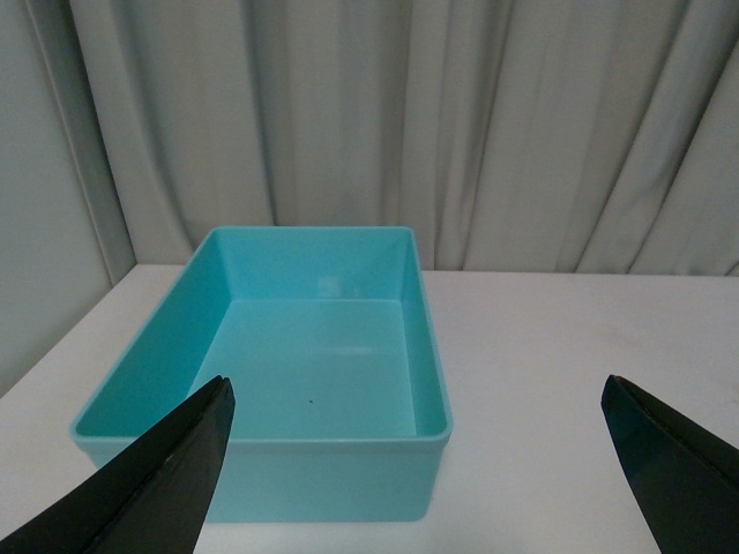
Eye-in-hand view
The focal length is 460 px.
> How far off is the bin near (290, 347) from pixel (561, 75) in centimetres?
42.2
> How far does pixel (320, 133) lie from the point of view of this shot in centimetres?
54.7
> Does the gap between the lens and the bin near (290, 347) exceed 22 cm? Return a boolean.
True
